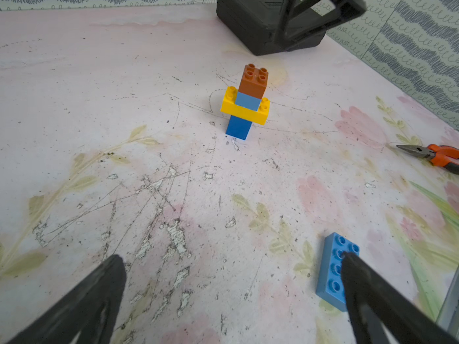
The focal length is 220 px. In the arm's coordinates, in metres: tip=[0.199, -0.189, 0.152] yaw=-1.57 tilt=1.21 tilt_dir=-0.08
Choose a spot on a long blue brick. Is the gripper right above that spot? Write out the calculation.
Long blue brick: pixel (331, 275)
Going straight down, the gripper lands at: (198, 313)
Offset right in the picture ≈ 0.131 m
Offset up in the picture ≈ 0.030 m
Picture right, in the arm's axes = (cos(yaw), sin(yaw)) = (cos(-1.57), sin(-1.57)) = (0.001, -1.000)
Picture up, in the arm's axes = (-sin(yaw), cos(yaw)) = (1.000, 0.001)
Move = offset right × picture right + offset up × picture up = 0.131 × (0.001, -1.000) + 0.030 × (1.000, 0.001) = (0.030, -0.131) m
Goal = tip + move = (0.199, -0.189) + (0.030, -0.131) = (0.229, -0.320) m
Length of the move = √(0.030² + (-0.131)²) = 0.134 m
Lined up (within 0.02 m)? 0.134 ≥ 0.02, so no
